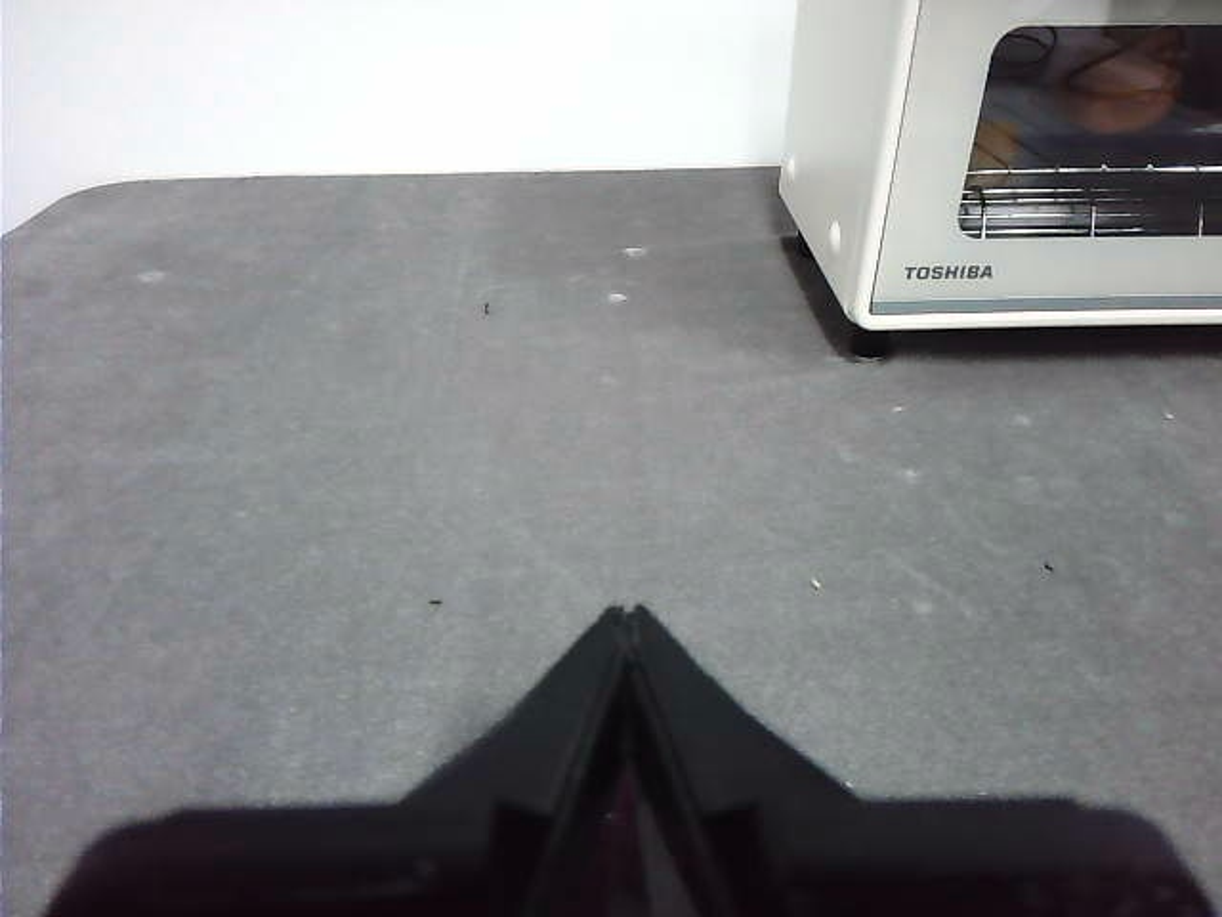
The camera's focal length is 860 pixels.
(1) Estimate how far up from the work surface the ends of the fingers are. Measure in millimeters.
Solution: 114 mm
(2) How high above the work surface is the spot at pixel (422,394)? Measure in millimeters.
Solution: 0 mm
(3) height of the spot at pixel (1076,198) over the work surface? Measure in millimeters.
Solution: 86 mm
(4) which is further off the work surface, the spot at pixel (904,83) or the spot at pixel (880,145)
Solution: the spot at pixel (904,83)
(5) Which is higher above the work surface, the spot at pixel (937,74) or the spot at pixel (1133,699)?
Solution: the spot at pixel (937,74)
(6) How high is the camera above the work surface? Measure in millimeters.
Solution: 208 mm
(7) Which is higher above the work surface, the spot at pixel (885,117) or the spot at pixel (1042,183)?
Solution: the spot at pixel (885,117)
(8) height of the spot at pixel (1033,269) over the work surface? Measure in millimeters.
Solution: 54 mm
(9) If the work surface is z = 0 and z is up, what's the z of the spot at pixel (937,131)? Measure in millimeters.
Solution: 116 mm
